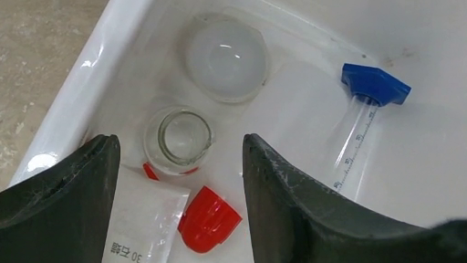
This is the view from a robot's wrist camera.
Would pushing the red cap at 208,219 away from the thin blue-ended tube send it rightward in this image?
No.
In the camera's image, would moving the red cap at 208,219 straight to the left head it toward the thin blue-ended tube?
No.
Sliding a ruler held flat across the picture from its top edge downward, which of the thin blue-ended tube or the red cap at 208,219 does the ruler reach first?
The thin blue-ended tube.
